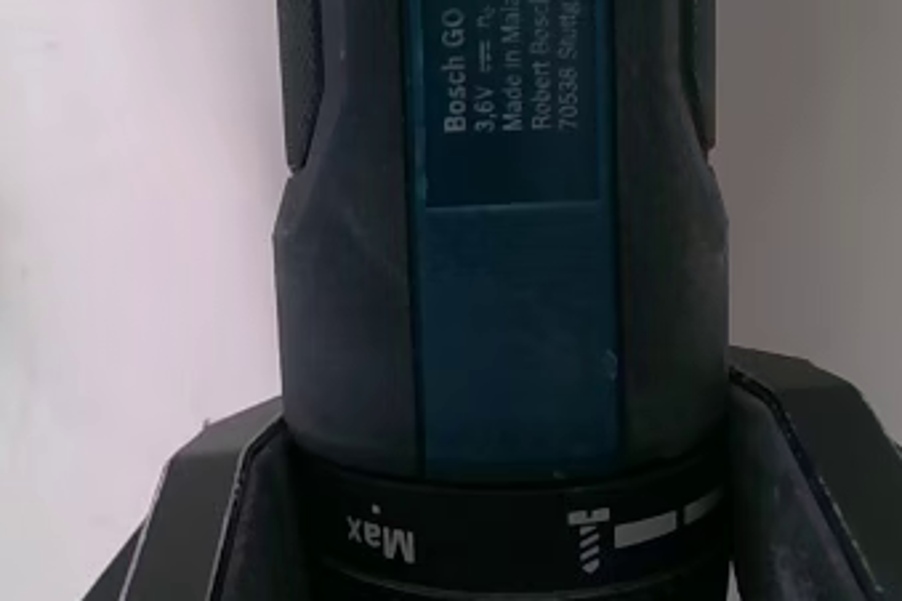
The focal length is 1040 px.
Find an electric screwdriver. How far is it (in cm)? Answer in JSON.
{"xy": [498, 240], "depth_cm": 7.4}
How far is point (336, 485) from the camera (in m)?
0.083
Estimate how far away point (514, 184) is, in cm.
7.3
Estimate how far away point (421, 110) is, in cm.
7.3
